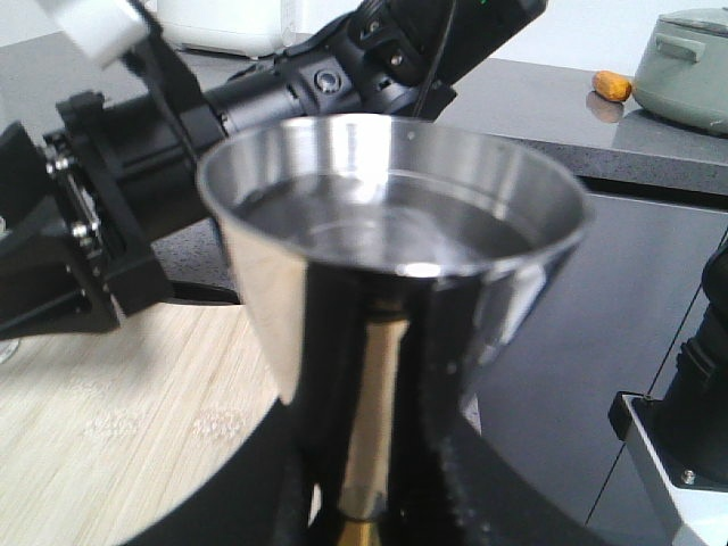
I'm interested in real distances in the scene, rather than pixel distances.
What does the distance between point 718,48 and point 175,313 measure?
2.594ft

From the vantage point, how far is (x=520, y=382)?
861mm

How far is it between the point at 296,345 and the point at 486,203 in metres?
0.056

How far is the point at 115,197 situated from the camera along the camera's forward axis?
0.214 meters

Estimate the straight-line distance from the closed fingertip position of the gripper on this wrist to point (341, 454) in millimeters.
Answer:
43

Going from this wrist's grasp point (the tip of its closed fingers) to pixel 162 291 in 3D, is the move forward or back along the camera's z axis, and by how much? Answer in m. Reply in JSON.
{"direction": "forward", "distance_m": 0.102}

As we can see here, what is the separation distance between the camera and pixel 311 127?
4.14 inches

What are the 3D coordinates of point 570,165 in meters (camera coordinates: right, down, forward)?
(0.265, -0.109, 0.725)

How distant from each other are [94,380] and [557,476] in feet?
2.883

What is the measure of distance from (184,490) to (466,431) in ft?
0.516

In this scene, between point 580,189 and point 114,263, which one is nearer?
point 580,189

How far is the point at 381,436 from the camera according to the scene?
71 millimetres

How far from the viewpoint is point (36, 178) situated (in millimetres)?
249

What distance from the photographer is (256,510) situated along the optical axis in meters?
0.064

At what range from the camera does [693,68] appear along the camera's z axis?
78.2 centimetres

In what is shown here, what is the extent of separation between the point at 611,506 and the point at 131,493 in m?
0.958

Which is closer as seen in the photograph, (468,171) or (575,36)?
(468,171)

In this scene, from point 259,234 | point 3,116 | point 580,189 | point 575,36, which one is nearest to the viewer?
point 259,234

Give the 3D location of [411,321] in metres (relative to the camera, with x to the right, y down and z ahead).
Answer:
(0.005, 0.008, 0.060)

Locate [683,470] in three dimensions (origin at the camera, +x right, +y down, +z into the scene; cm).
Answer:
(21.2, 14.6, 37.6)

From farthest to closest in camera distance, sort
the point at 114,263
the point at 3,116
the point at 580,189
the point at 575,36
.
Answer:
the point at 575,36, the point at 3,116, the point at 114,263, the point at 580,189

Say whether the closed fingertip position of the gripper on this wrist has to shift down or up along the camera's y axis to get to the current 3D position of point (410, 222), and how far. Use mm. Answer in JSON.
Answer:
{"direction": "up", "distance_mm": 39}

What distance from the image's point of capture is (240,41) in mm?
893

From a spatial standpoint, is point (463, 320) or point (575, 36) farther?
point (575, 36)

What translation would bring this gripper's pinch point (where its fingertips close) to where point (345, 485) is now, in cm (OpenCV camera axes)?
(-0.2, -0.2, -4.3)

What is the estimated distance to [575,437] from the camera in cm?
89.3

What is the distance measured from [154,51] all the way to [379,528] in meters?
0.195
